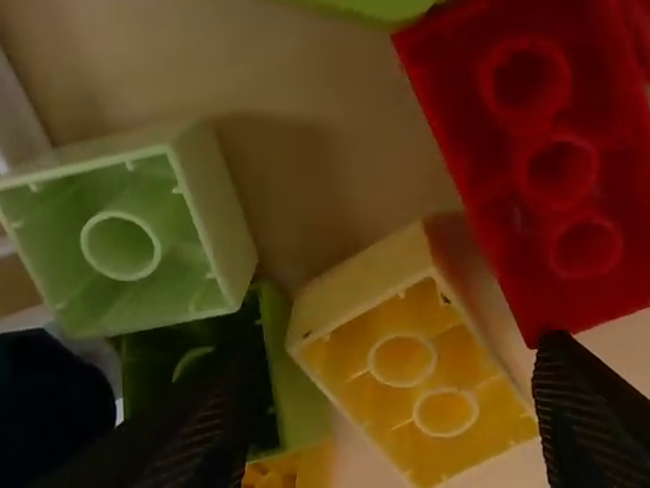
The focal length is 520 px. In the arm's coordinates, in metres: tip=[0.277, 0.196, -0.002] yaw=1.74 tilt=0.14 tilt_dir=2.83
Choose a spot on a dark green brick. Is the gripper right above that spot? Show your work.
Dark green brick: at (297, 396)
Going straight down, the gripper lands at: (394, 342)
Gap right in the image ≈ -0.020 m
Gap up in the image ≈ -0.017 m
Image right, in the arm's axes = (cos(yaw), sin(yaw)) = (cos(1.74), sin(1.74)) = (-0.168, 0.986)
Image up, in the arm's axes = (-sin(yaw), cos(yaw)) = (-0.986, -0.168)
Move = gap right × image right + gap up × image up = -0.020 × (-0.168, 0.986) + (-0.017) × (-0.986, -0.168) = (0.020, -0.017) m
New position = tip + move = (0.277, 0.196) + (0.020, -0.017) = (0.297, 0.179) m
Distance to move = √(0.020² + (-0.017)²) = 0.026 m
Lined up (within 0.02 m)? 0.026 ≥ 0.02, so no
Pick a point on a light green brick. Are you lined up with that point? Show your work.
Light green brick: at (127, 231)
Going straight down, the gripper lands at: (394, 342)
Gap right in the image ≈ -0.050 m
Gap up in the image ≈ 0.023 m
Image right, in the arm's axes = (cos(yaw), sin(yaw)) = (cos(1.74), sin(1.74)) = (-0.168, 0.986)
Image up, in the arm's axes = (-sin(yaw), cos(yaw)) = (-0.986, -0.168)
Move = gap right × image right + gap up × image up = -0.050 × (-0.168, 0.986) + 0.023 × (-0.986, -0.168) = (-0.014, -0.053) m
New position = tip + move = (0.277, 0.196) + (-0.014, -0.053) = (0.263, 0.143) m
Distance to move = √((-0.014)² + (-0.053)²) = 0.055 m
Lined up (within 0.02 m)? 0.055 ≥ 0.02, so no
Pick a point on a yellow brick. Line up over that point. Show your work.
Yellow brick: at (422, 383)
Going straight down, the gripper lands at: (394, 342)
Gap right in the image ≈ 0.005 m
Gap up in the image ≈ -0.010 m
Image right, in the arm's axes = (cos(yaw), sin(yaw)) = (cos(1.74), sin(1.74)) = (-0.168, 0.986)
Image up, in the arm's axes = (-sin(yaw), cos(yaw)) = (-0.986, -0.168)
Move = gap right × image right + gap up × image up = 0.005 × (-0.168, 0.986) + (-0.010) × (-0.986, -0.168) = (0.009, 0.007) m
New position = tip + move = (0.277, 0.196) + (0.009, 0.007) = (0.286, 0.203) m
Distance to move = √(0.009² + 0.007²) = 0.011 m
Lined up to begin with (within 0.02 m)? 0.011 < 0.02, so yes
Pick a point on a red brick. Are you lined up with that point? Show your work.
Red brick: at (568, 145)
Going straight down, the gripper lands at: (394, 342)
Gap right in the image ≈ 0.030 m
Gap up in the image ≈ 0.039 m
Image right, in the arm's axes = (cos(yaw), sin(yaw)) = (cos(1.74), sin(1.74)) = (-0.168, 0.986)
Image up, in the arm's axes = (-sin(yaw), cos(yaw)) = (-0.986, -0.168)
Move = gap right × image right + gap up × image up = 0.030 × (-0.168, 0.986) + 0.039 × (-0.986, -0.168) = (-0.043, 0.023) m
New position = tip + move = (0.277, 0.196) + (-0.043, 0.023) = (0.234, 0.219) m
Distance to move = √((-0.043)² + 0.023²) = 0.049 m
Lined up (within 0.02 m)? 0.049 ≥ 0.02, so no
